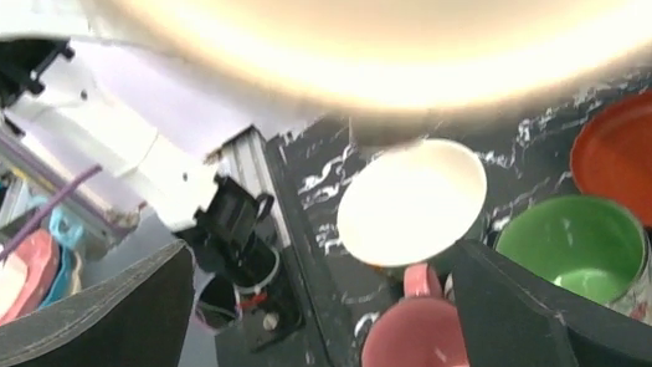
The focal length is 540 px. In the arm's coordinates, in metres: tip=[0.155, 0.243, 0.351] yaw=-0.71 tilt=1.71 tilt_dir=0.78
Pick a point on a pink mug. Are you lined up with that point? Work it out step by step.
Pink mug: pixel (415, 356)
Where the gripper would land, going straight down: below the image
Offset right in the image ≈ -0.053 m
Offset up in the image ≈ 0.115 m
Image right, in the arm's axes = (cos(yaw), sin(yaw)) = (cos(-0.71), sin(-0.71)) = (0.758, -0.652)
Image up, in the arm's axes = (-sin(yaw), cos(yaw)) = (0.652, 0.758)
Move = offset right * image right + offset up * image up = -0.053 * (0.758, -0.652) + 0.115 * (0.652, 0.758) = (0.035, 0.122) m
Goal = tip + move = (0.155, 0.243) + (0.035, 0.122) = (0.190, 0.365) m
Length of the move = sqrt(0.035^2 + 0.122^2) = 0.127 m
Lined up (within 0.02 m)? 0.127 >= 0.02, so no
